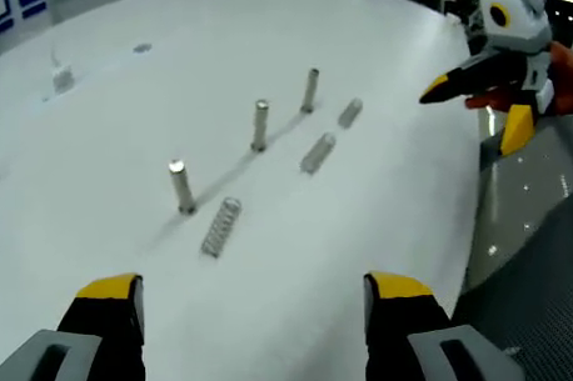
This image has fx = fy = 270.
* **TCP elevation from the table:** 7.3 cm
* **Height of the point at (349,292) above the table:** 0.0 cm
